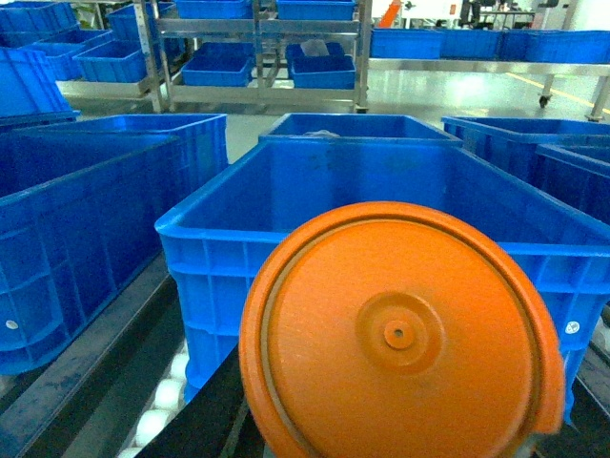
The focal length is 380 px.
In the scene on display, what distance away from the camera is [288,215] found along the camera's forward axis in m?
0.66

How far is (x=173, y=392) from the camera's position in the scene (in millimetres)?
342

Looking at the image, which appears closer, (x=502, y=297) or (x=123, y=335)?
(x=502, y=297)

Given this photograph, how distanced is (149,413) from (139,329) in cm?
11.4

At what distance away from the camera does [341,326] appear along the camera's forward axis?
0.208 feet

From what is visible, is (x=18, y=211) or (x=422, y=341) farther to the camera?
(x=18, y=211)

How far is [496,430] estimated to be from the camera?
0.198 ft

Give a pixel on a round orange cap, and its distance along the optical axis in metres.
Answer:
(396, 334), 0.062 metres

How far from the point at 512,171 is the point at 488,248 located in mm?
720

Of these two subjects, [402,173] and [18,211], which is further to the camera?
[402,173]

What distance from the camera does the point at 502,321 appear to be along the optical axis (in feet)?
0.21

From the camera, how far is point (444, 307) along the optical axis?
0.06m

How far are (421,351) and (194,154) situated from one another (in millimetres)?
827

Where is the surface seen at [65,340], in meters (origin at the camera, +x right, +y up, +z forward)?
(-0.246, -0.102, 0.380)

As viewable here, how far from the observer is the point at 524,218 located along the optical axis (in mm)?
363

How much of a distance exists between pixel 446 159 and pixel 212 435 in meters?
0.63

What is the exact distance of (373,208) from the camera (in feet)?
0.22

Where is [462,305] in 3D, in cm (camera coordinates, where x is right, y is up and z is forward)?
(2.5, -1.1, 6.4)
